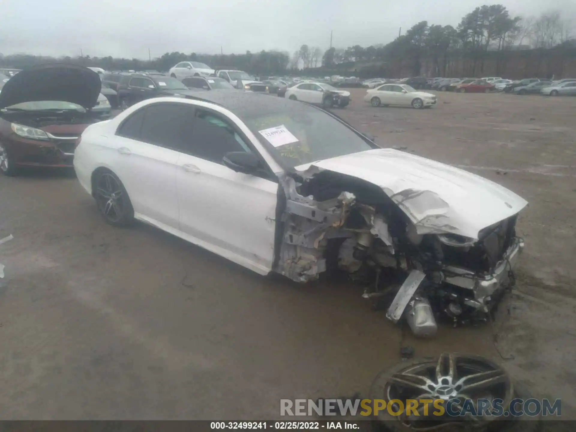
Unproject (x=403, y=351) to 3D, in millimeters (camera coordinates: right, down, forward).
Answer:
(827, 966, 3326)

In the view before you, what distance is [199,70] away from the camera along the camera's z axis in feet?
98.5

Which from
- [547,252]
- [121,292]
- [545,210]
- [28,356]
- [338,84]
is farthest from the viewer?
[338,84]

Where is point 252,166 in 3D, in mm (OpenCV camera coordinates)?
(-294, -417, 3879)

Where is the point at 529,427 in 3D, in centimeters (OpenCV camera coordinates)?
(129, 114, 249)

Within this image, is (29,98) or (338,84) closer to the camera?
(29,98)

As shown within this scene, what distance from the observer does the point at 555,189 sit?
304 inches

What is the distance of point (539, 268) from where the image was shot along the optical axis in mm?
4688

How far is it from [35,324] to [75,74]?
5.27 meters

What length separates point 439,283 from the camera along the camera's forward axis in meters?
3.50

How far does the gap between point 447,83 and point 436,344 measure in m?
53.5

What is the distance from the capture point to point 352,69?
255 ft

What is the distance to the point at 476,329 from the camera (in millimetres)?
3631

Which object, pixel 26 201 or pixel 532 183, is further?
pixel 532 183

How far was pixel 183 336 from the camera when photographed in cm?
350

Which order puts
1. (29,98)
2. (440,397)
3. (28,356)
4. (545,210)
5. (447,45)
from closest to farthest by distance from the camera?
(440,397) < (28,356) < (545,210) < (29,98) < (447,45)

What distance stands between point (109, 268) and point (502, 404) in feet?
11.8

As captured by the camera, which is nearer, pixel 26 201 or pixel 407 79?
pixel 26 201

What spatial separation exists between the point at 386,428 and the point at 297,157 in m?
2.40

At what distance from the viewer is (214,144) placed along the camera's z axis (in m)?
4.38

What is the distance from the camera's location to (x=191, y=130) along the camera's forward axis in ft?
15.1

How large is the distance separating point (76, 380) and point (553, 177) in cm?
866

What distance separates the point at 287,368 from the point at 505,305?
80.5 inches
